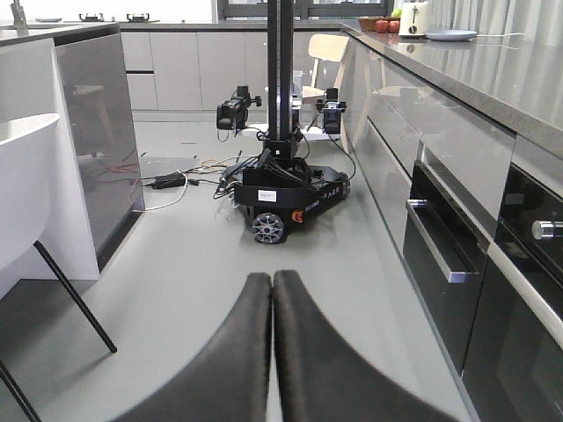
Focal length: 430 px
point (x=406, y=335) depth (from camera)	141.8 centimeters
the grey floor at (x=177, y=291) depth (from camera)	163.6 centimeters
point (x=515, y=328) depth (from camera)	81.2 centimeters
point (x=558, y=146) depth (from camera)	66.6 centimeters
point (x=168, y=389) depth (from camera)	6.6 centimeters
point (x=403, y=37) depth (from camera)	213.2 centimeters
